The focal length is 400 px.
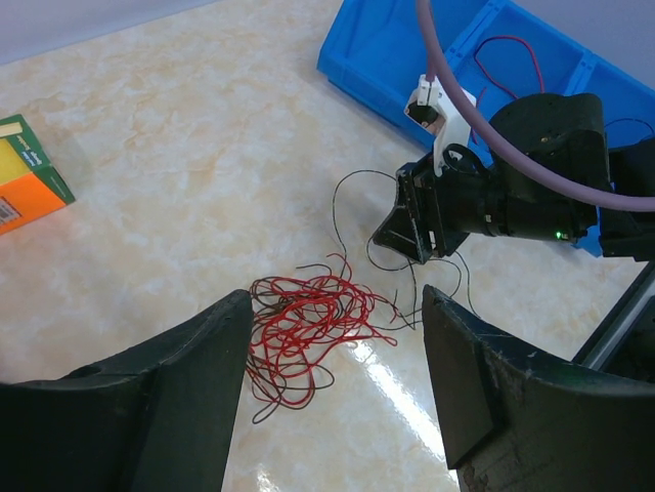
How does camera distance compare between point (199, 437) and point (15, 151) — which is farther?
point (15, 151)

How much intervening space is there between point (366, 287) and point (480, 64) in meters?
0.442

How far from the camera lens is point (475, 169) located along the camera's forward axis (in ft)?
1.162

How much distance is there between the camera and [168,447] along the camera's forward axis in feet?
0.254

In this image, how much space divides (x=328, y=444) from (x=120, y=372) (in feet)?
1.164

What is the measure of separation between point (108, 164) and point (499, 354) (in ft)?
1.597

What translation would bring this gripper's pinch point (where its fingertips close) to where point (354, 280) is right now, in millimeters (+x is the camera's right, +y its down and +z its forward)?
(24, 20, 313)

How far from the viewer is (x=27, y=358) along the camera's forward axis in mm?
360

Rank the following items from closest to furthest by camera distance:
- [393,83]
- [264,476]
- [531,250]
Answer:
[264,476]
[531,250]
[393,83]

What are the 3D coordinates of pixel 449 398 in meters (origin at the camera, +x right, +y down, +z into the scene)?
(0.033, 0.043, 0.112)

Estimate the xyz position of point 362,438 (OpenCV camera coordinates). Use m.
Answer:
(0.030, 0.189, 0.393)

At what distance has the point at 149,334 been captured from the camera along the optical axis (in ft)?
1.282

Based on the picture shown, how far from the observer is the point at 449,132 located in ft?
1.098

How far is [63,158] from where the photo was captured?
1.468 feet

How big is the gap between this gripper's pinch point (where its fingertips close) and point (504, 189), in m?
0.214

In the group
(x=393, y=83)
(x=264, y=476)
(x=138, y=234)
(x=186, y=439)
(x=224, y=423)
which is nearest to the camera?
(x=186, y=439)

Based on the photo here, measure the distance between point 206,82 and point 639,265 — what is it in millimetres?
658

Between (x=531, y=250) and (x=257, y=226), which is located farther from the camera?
(x=531, y=250)

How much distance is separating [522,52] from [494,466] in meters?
0.673

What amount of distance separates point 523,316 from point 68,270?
0.514 metres

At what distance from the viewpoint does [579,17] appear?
2.071 ft

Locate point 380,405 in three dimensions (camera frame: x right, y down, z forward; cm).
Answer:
(4.9, 16.3, 41.0)

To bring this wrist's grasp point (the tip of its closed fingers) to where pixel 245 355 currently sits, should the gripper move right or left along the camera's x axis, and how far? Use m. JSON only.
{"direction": "left", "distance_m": 0.031}

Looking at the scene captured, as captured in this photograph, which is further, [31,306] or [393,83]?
[393,83]

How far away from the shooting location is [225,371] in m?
0.115

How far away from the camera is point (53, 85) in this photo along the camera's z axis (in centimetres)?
48.3

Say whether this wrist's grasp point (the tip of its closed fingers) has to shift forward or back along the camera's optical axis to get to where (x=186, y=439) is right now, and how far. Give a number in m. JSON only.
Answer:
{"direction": "back", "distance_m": 0.062}
